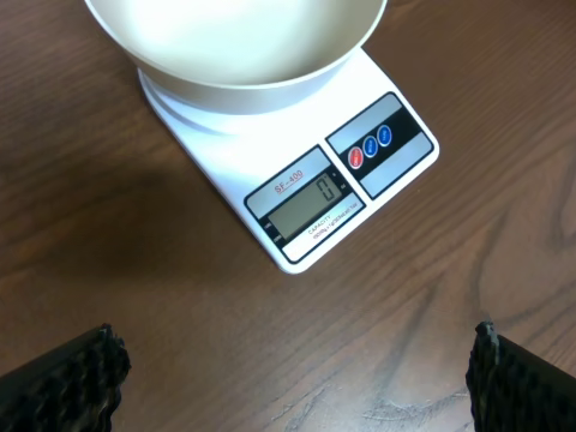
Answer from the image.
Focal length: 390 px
Q1. Check whether the end effector's approach axis comes within 3 centimetres of the white scale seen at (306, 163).
A1. yes

Q2. Tell me how far into the scene the white scale sits, measured from the camera. Say it as you would aloud.
A2. twenty-seven centimetres

